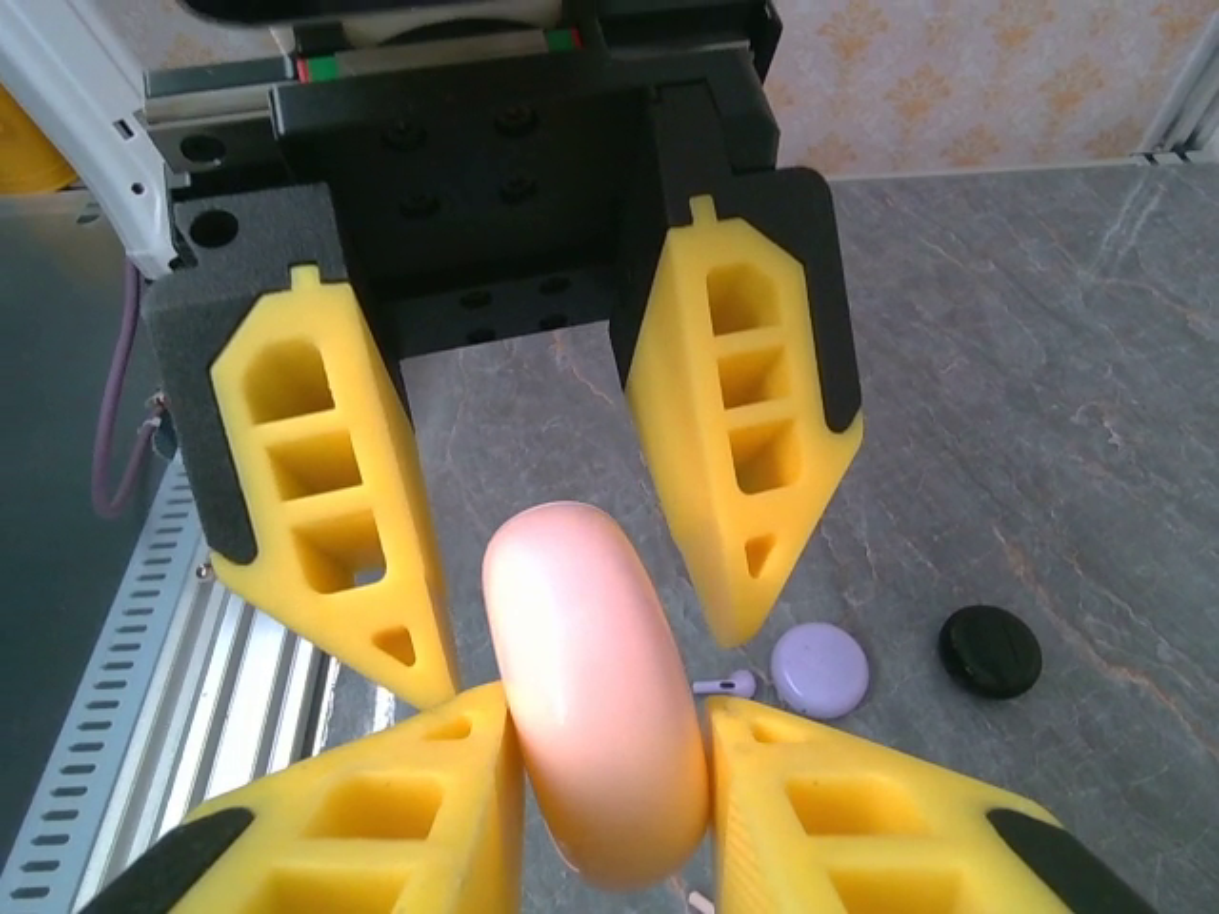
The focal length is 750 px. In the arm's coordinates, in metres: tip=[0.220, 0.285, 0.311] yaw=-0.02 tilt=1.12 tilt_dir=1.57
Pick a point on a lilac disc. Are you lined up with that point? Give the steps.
Lilac disc: at (819, 665)
Spot straight below the gripper: (620, 730)
Error right in the image ~ 0.095 m
Error up in the image ~ 0.118 m
Image right, in the arm's axes = (cos(yaw), sin(yaw)) = (cos(-0.02), sin(-0.02)) = (1.000, -0.020)
Image up, in the arm's axes = (-sin(yaw), cos(yaw)) = (0.020, 1.000)
Move = error right * image right + error up * image up = 0.095 * (1.000, -0.020) + 0.118 * (0.020, 1.000) = (0.097, 0.116) m
Goal = tip + move = (0.220, 0.285) + (0.097, 0.116) = (0.317, 0.401) m
Distance to move = sqrt(0.097**2 + 0.116**2) = 0.151 m
Lined up (within 0.02 m)? 0.151 >= 0.02, so no
